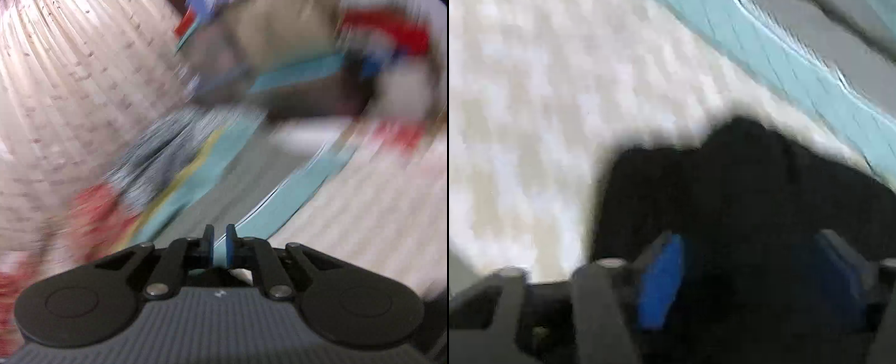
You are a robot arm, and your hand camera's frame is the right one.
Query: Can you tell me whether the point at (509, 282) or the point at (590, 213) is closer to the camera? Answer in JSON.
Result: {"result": "point at (509, 282)"}
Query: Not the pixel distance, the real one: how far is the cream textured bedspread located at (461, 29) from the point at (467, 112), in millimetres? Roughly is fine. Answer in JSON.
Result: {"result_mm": 64}
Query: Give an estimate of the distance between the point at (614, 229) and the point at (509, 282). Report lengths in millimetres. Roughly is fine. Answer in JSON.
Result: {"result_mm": 118}
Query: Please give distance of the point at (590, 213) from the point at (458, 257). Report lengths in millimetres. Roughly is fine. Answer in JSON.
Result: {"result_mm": 67}
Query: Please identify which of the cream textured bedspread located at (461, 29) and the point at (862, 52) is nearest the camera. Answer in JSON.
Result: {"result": "cream textured bedspread located at (461, 29)"}
